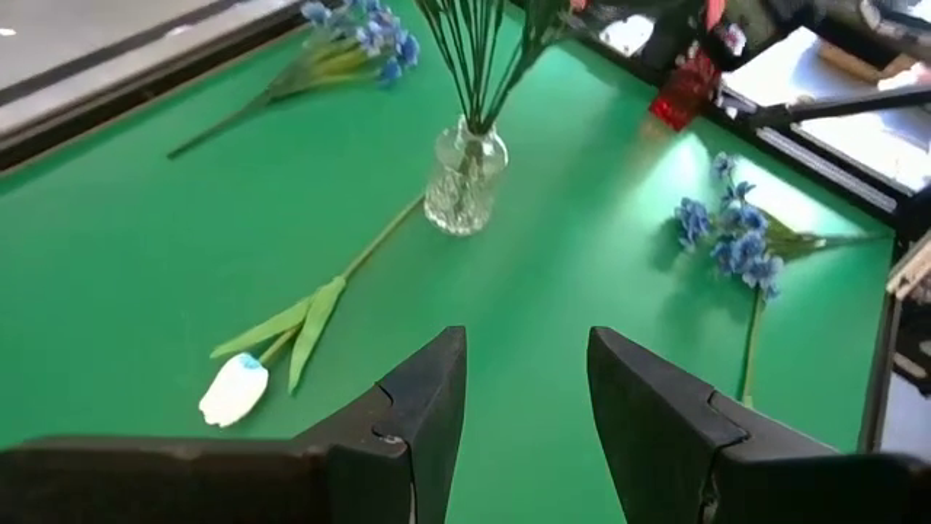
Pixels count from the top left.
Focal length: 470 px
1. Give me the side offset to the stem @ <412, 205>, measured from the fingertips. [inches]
Maybe 2.6 in left.
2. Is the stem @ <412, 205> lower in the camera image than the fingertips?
No.
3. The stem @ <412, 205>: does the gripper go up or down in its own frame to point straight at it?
You'd move down.
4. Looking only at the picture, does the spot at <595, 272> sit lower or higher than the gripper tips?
In the picture, the spot at <595, 272> appears higher than the gripper tips.
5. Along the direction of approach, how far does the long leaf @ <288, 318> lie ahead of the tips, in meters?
About 0.233 m along the axis.
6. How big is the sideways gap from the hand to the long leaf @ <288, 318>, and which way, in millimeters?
152 mm left or so.
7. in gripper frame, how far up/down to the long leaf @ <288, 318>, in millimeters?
It's 107 mm down.
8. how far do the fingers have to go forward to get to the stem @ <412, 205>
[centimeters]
35.0 cm or so.
